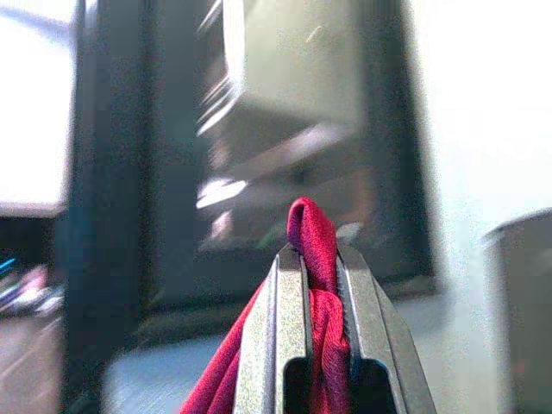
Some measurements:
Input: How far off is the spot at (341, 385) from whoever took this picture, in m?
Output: 0.07m
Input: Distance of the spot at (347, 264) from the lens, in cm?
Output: 9cm
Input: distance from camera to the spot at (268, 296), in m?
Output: 0.08m
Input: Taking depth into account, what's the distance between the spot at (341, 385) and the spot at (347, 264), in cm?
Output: 3cm
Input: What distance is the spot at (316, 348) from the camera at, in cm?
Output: 7cm
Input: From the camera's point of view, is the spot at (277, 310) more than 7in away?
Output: no
